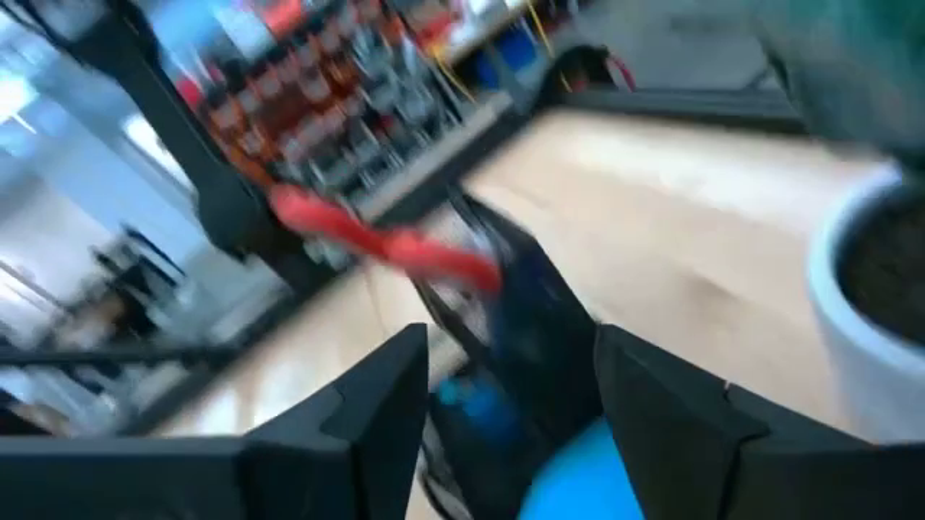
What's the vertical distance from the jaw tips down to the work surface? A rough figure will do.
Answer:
The tips are 5 in up.
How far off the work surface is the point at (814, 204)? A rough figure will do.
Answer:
It's 0 in up.
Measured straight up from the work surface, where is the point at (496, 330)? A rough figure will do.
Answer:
It's 3 in up.
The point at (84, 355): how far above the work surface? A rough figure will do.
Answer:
Its height is 5 in.
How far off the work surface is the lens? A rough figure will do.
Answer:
The camera is at 8 in.
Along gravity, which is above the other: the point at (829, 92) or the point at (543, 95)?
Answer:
It's the point at (829, 92).
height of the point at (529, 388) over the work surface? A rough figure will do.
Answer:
It's 2 in up.
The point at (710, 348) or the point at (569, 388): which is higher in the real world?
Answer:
It's the point at (569, 388).
